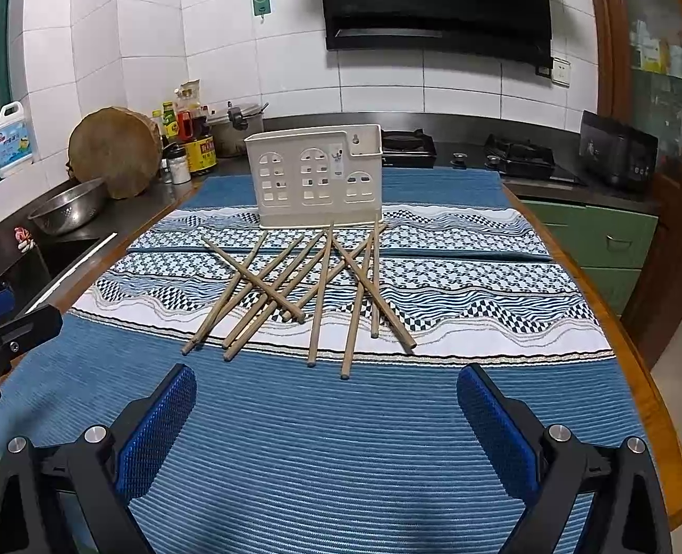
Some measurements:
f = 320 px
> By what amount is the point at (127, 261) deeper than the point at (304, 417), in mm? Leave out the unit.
217
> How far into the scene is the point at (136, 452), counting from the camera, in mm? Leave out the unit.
61
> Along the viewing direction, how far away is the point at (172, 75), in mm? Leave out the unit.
976
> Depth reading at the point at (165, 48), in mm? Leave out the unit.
888
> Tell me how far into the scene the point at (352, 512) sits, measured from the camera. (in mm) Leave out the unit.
162
